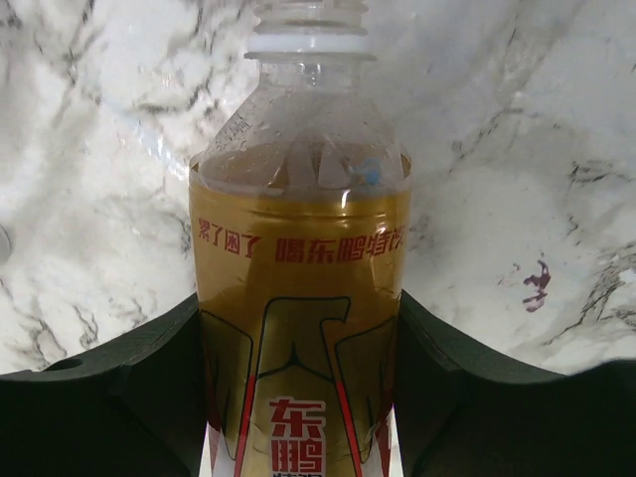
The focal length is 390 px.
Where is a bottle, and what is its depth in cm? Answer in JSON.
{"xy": [301, 184], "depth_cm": 9.0}
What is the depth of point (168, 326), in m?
0.100
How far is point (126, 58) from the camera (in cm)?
12.9
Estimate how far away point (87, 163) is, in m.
0.149
